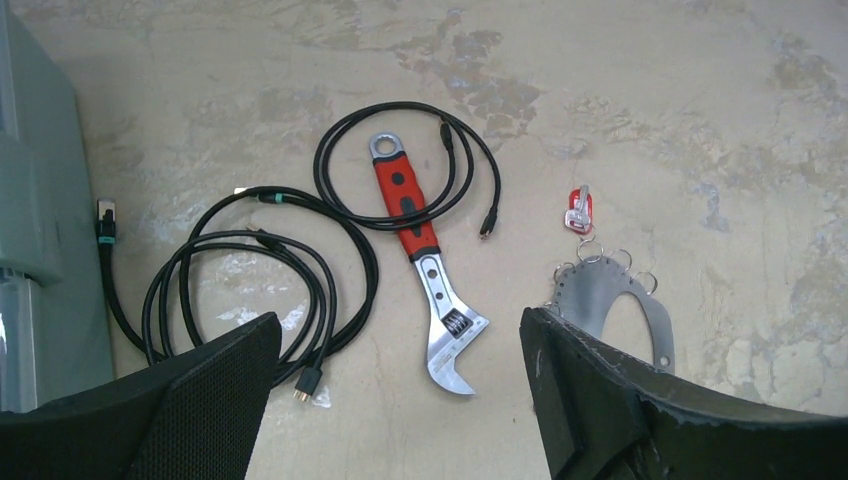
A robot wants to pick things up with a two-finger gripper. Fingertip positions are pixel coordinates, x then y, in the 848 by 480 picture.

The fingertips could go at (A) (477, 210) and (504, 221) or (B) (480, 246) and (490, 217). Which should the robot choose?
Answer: A

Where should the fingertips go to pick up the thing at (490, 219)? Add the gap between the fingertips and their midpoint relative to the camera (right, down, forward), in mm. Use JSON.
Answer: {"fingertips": [[473, 208], [509, 222]], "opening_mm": 37, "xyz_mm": [58, -27, 413]}

